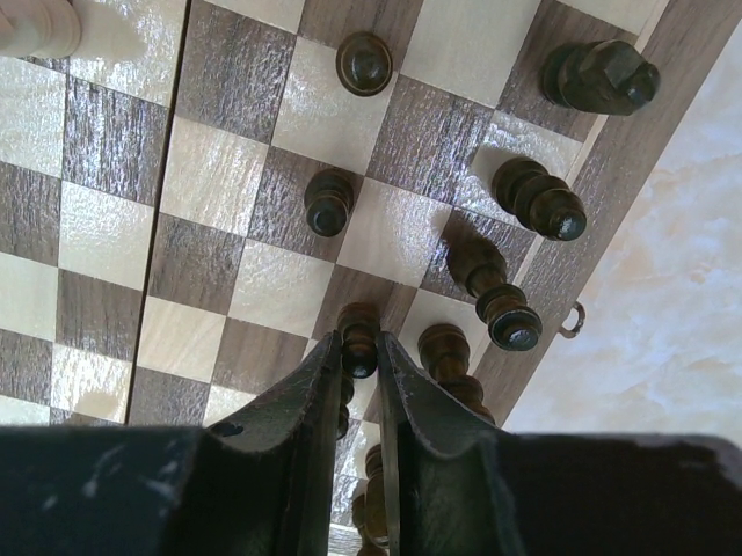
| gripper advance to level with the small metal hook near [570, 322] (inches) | 0.8 |
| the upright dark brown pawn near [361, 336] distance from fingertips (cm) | 0.4 |
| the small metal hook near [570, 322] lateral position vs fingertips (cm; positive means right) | 8.2 |
